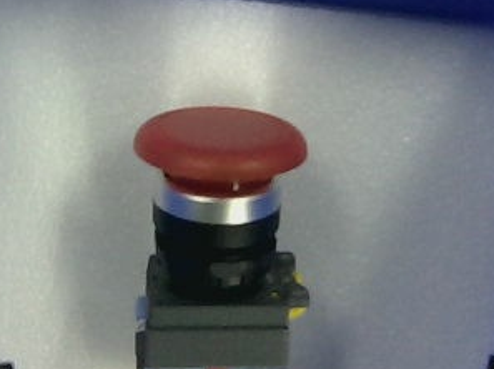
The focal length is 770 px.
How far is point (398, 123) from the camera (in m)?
0.197
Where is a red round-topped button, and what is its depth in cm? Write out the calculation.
Location: (213, 150)
Endpoints: (135, 151), (306, 151)
Size in the image = 306 − 135 = 171 px
Physical size ≈ 3.8 cm
Distance from the camera = focal length × physical size ÷ size in the image = 770 × 3.8 ÷ 171 = 17.1 cm
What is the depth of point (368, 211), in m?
0.202
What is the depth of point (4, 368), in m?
0.142
